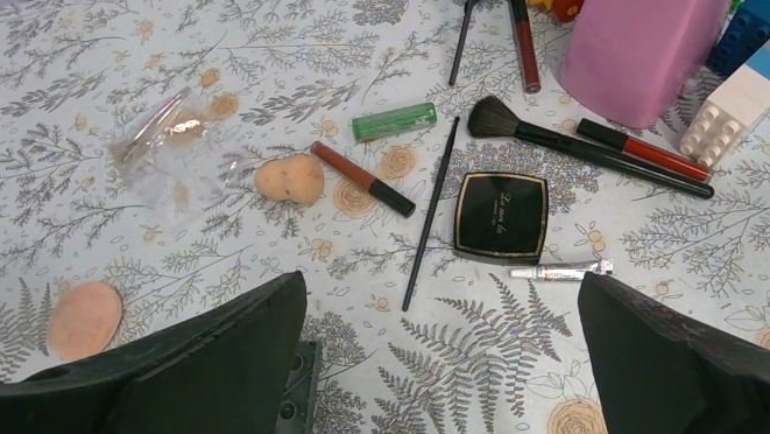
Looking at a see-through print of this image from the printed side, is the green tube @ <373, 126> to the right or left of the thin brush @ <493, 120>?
left

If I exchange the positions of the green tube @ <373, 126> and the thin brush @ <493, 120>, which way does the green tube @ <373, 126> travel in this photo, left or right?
right

